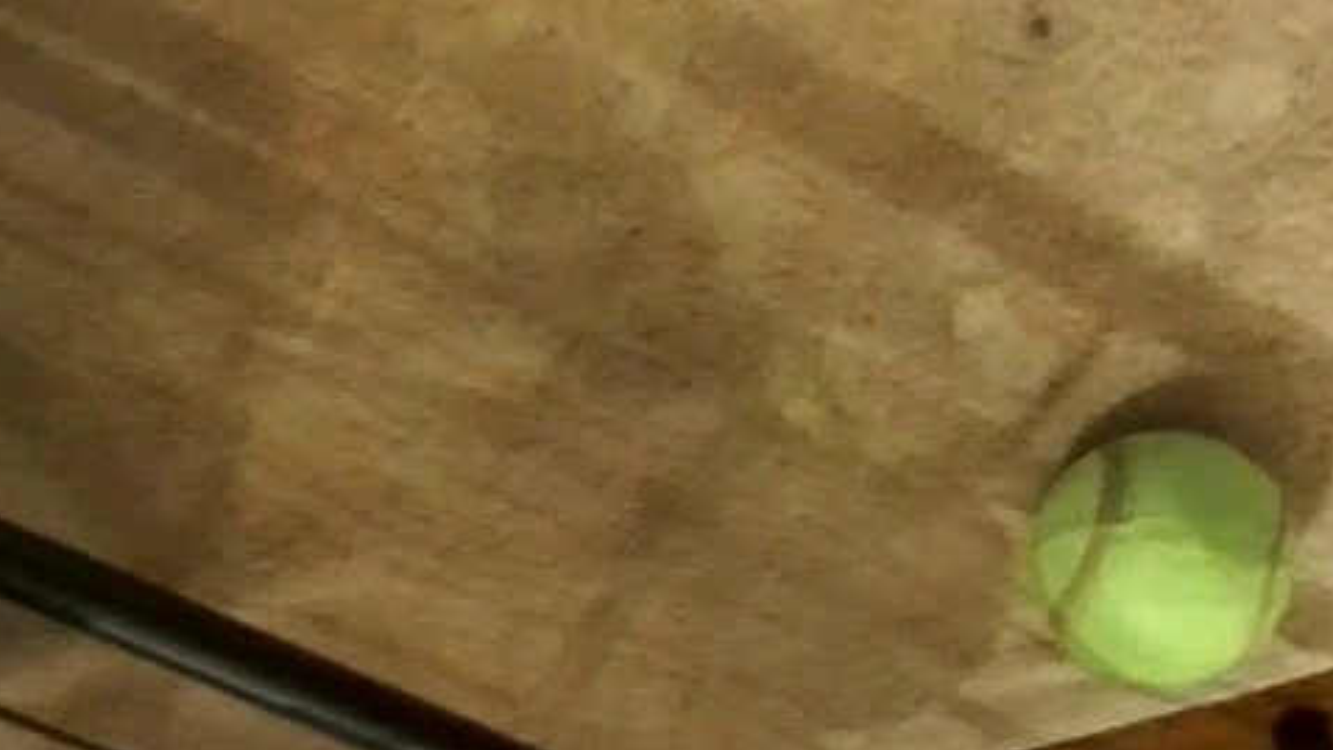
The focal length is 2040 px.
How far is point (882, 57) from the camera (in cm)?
45.4
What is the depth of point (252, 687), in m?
0.404
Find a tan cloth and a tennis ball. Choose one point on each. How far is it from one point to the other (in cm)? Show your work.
Tan cloth: pixel (600, 90), depth ≈ 46.6 cm
Tennis ball: pixel (1158, 528), depth ≈ 47.7 cm
Offset across the image ≈ 16.3 cm
Depth offset = 47.7 − 46.6 = 1.1 cm
Distance = √(offset across the image² + depth offset²) = √(16.3² + 1.1²) = 16.3 cm
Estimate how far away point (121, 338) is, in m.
0.519
